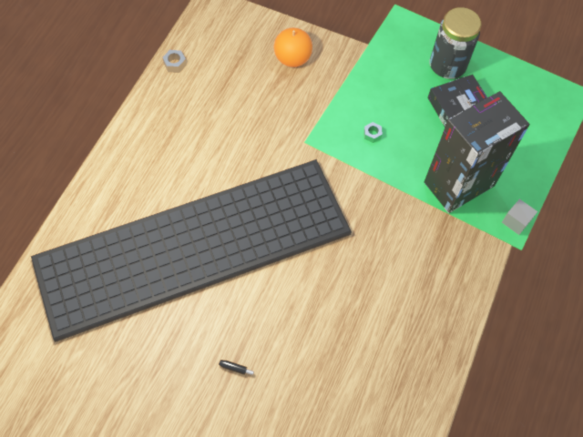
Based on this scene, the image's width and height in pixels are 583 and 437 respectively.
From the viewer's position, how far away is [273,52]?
3.950 ft

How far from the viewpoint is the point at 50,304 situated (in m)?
0.991

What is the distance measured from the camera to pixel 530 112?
1.162 metres

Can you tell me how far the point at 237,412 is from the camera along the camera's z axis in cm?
94.7

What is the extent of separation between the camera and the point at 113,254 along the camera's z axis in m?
1.022

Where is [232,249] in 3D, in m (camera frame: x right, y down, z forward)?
(-0.083, 0.044, 1.029)

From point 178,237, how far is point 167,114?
22.2cm

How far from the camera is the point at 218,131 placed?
113.4 centimetres

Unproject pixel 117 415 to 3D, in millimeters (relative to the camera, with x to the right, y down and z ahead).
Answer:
(-223, 254, 942)

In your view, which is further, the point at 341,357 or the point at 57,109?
the point at 57,109

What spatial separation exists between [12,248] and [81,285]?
959mm

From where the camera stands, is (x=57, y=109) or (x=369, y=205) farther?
(x=57, y=109)

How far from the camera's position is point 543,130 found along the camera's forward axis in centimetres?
114.8

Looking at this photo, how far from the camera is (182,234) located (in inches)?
40.85

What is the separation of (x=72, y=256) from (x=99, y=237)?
4.5 cm

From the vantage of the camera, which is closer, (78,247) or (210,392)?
(210,392)

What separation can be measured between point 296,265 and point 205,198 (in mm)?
166
